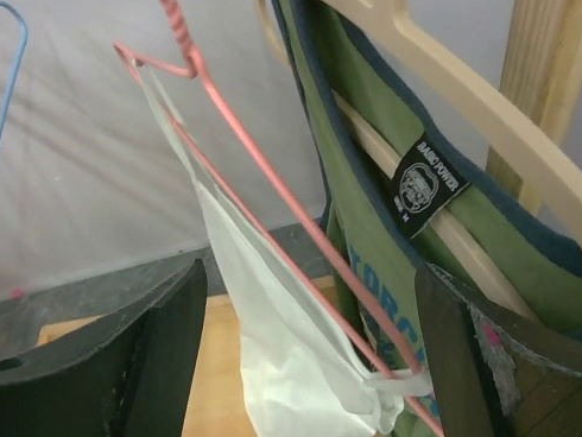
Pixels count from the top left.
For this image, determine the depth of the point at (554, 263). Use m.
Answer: Depth: 0.169 m.
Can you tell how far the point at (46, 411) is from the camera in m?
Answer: Estimated at 0.063 m.
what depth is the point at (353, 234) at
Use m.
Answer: Estimated at 0.363 m.
